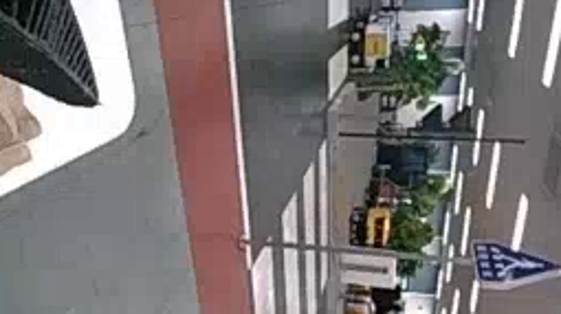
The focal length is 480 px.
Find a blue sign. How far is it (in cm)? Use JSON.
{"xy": [509, 266], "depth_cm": 282.2}
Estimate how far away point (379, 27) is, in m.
8.11
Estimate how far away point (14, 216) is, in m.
1.33
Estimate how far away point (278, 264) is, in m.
4.40
